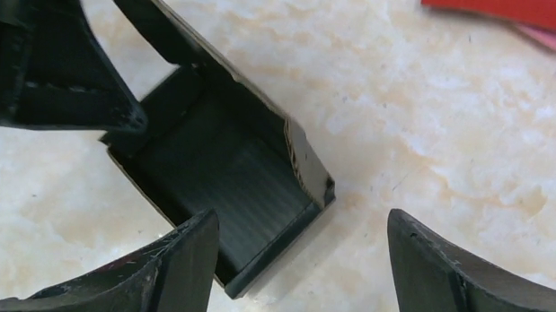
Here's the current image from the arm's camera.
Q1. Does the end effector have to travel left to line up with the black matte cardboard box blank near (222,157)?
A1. yes

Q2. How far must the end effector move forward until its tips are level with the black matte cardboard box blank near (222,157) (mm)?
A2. 93

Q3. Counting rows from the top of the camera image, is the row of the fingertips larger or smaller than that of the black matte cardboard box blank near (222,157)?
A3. larger

